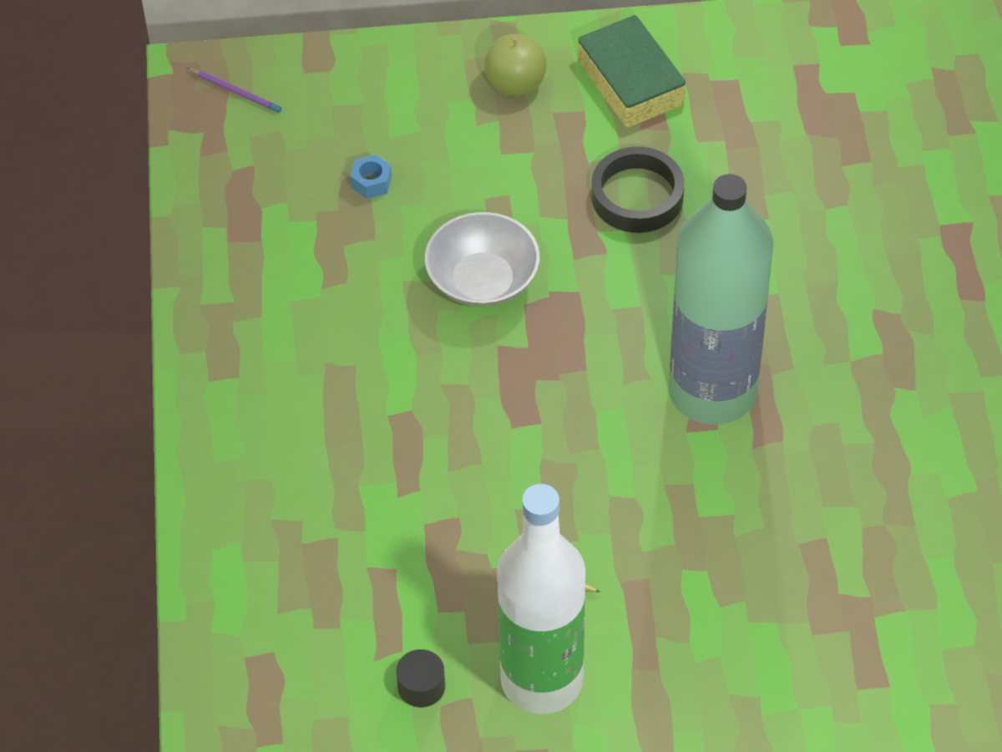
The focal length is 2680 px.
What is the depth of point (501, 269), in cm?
272.2
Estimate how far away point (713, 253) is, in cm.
241.4
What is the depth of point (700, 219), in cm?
241.7
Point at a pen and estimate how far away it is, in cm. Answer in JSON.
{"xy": [237, 90], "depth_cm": 286.4}
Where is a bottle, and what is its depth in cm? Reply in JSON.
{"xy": [720, 306], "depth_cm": 245.6}
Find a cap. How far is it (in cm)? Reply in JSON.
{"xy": [420, 678], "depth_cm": 242.1}
